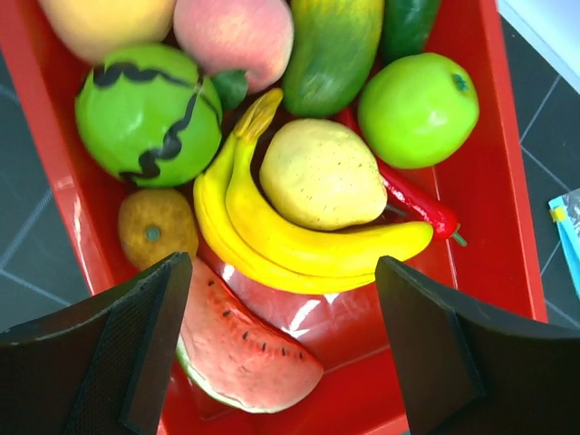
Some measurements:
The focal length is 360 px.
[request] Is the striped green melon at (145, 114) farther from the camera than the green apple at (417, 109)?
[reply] No.
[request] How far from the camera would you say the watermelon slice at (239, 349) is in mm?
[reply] 259 millimetres.
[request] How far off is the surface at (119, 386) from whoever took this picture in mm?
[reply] 87 millimetres.
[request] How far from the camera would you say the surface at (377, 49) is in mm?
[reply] 267 millimetres.
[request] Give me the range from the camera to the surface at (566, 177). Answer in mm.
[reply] 360 millimetres.
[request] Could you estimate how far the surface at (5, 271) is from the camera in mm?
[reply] 247 millimetres.
